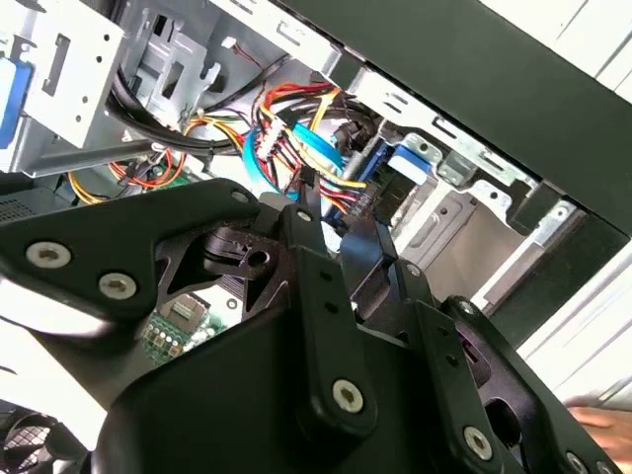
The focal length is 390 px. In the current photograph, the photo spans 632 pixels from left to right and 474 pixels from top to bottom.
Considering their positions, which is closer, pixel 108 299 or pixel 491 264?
pixel 108 299

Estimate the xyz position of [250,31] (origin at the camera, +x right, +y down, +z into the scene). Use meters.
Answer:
(-0.051, -0.162, 0.308)

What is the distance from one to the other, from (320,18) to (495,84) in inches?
2.68

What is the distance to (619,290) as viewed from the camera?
12.51 inches

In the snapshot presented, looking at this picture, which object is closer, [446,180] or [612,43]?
[446,180]

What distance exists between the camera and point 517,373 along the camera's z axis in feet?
0.318

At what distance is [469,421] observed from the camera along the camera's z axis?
0.072m

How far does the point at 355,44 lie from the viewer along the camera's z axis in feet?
0.474

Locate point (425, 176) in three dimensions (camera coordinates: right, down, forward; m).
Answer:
(0.046, -0.025, 0.163)

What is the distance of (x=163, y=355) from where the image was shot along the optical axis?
407 mm

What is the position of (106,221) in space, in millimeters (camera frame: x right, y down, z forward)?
(-42, -3, 78)

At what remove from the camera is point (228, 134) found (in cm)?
27.1

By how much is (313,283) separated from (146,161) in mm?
293

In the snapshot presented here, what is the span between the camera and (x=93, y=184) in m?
0.374

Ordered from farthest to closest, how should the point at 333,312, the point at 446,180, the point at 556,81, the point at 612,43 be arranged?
1. the point at 612,43
2. the point at 446,180
3. the point at 556,81
4. the point at 333,312

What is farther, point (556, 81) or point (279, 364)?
point (556, 81)

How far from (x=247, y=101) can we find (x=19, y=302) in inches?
11.41

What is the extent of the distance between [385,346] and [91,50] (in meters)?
0.180

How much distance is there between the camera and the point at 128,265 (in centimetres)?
7.1

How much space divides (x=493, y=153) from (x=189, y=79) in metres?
0.214

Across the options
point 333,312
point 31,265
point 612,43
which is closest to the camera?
point 31,265

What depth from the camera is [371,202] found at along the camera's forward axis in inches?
6.80

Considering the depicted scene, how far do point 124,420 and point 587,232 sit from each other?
163 millimetres
